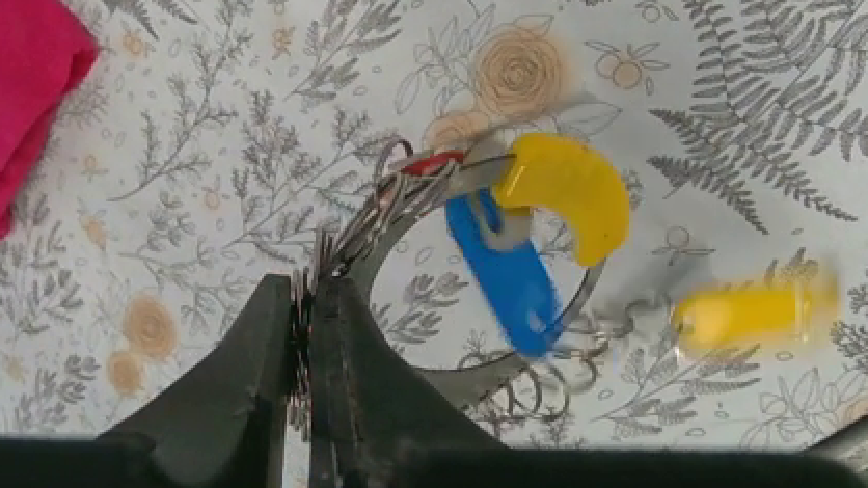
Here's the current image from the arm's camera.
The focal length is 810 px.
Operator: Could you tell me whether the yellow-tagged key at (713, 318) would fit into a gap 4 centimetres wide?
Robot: yes
